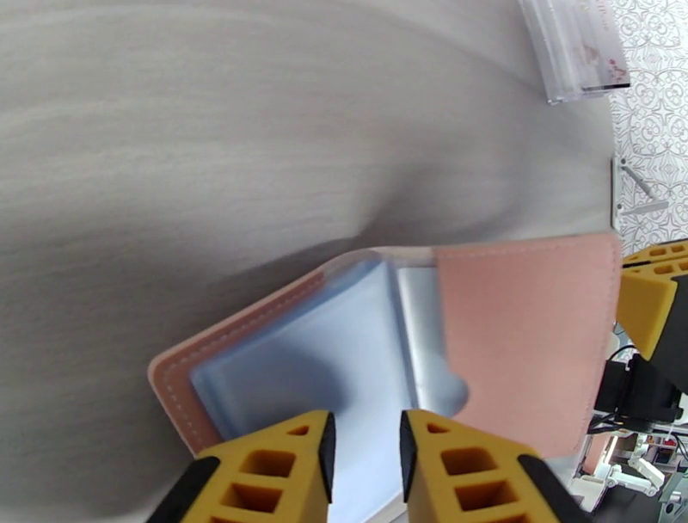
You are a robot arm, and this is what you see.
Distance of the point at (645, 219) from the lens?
0.513 m
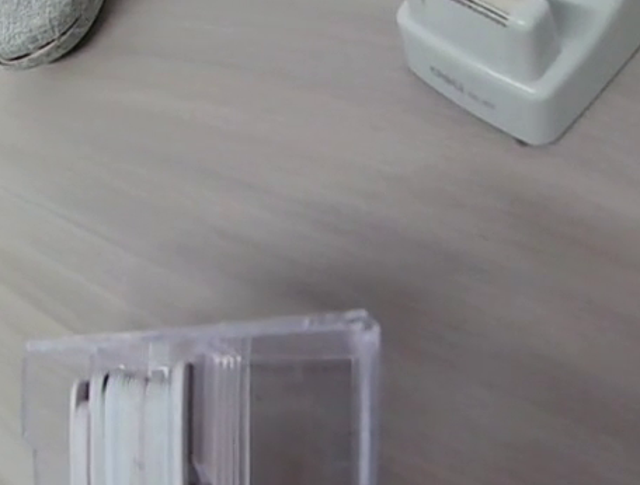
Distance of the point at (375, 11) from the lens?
0.176 m
